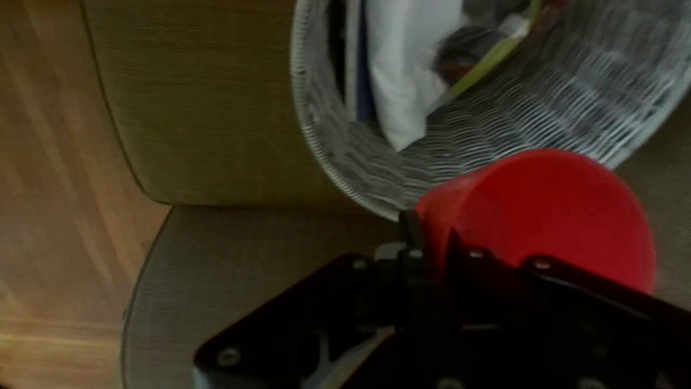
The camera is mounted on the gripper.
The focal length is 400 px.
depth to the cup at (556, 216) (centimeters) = 18.7
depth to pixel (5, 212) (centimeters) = 139.7
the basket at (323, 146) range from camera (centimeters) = 31.5
